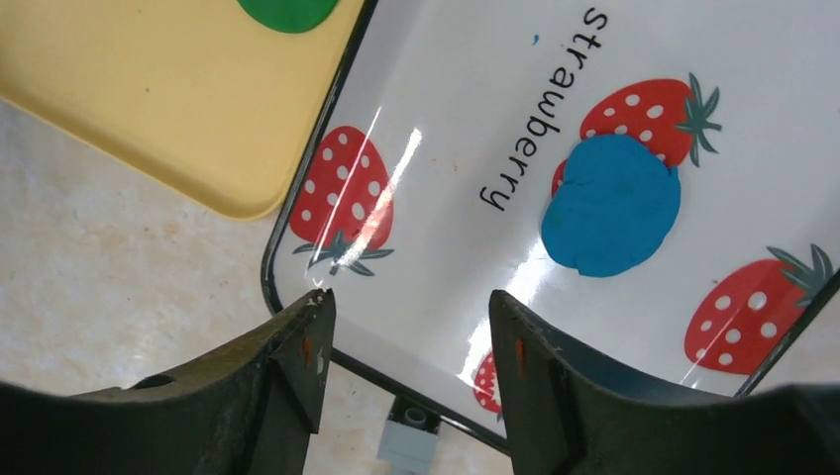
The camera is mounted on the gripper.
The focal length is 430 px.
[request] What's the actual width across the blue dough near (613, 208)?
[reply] approximately 6.0cm
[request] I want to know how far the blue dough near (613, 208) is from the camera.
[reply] approximately 22.0cm
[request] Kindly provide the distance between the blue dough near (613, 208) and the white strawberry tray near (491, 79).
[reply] approximately 9.1cm
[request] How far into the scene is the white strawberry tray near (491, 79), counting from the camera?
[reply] approximately 22.1cm
